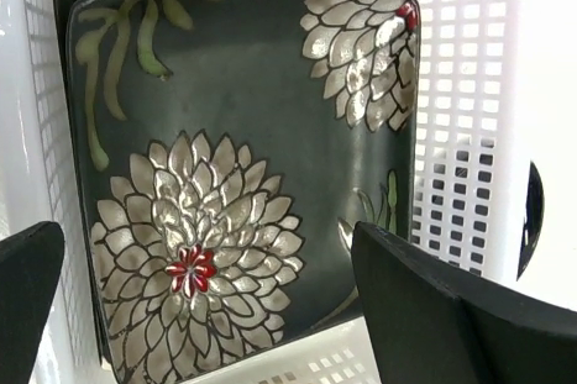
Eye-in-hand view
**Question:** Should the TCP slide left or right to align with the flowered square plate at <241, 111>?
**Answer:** right

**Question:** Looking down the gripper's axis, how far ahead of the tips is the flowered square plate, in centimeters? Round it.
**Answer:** 9 cm

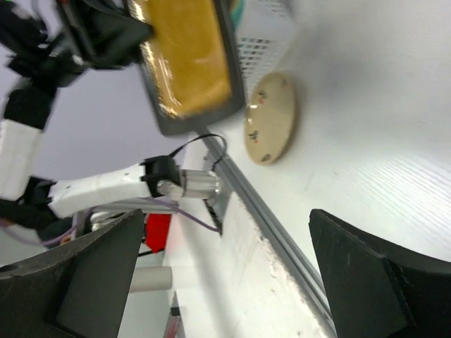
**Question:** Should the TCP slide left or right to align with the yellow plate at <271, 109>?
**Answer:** right

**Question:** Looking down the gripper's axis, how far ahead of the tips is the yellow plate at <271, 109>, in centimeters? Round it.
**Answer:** 30 cm

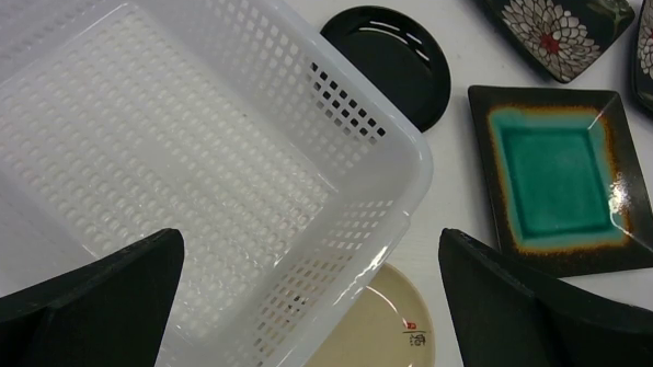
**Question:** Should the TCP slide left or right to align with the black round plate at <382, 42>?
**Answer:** right

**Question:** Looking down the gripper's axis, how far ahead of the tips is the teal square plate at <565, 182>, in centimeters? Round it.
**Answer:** 22 cm

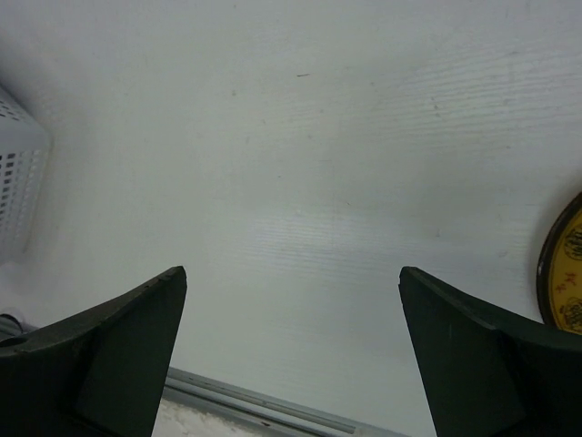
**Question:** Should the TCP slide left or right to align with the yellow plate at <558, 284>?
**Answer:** right

